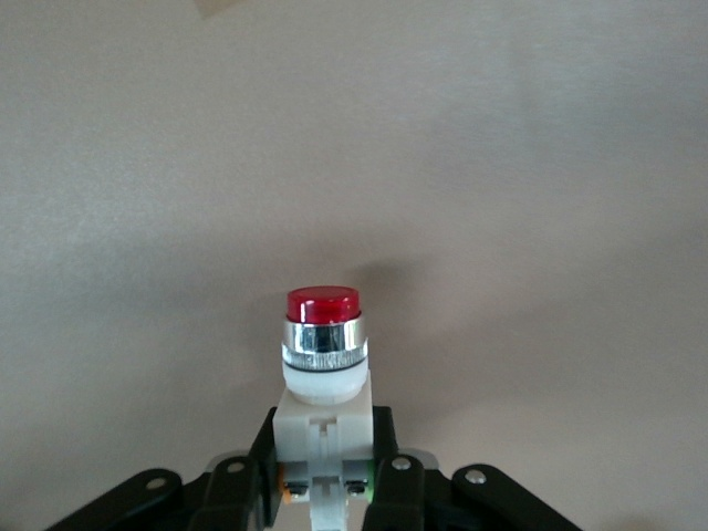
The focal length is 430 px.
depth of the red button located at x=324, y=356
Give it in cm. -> 13.6 centimetres
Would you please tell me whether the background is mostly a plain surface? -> Yes, it is mostly plain.
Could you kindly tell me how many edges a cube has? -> Twelve edges
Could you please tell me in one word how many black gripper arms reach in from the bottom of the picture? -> Two
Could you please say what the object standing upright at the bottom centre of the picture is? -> A red push button on a white mount
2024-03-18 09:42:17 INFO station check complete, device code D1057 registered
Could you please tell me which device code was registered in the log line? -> The registered device code was D1057.
